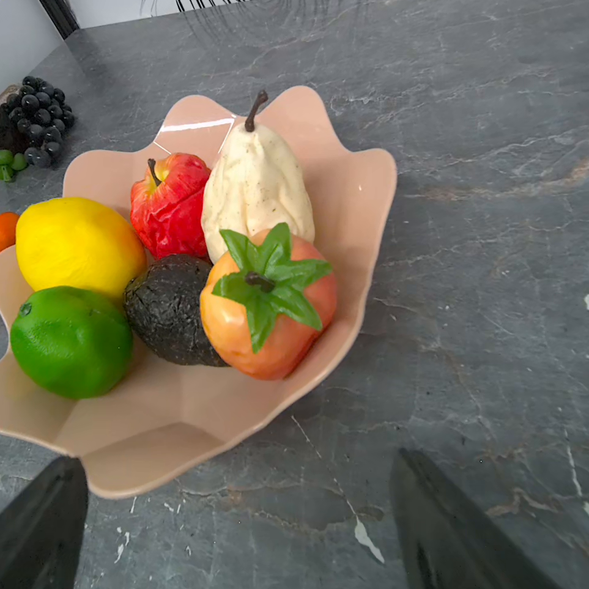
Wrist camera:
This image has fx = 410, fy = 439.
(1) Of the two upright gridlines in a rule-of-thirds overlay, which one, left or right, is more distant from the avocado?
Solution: right
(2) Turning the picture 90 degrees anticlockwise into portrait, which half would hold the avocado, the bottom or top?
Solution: bottom
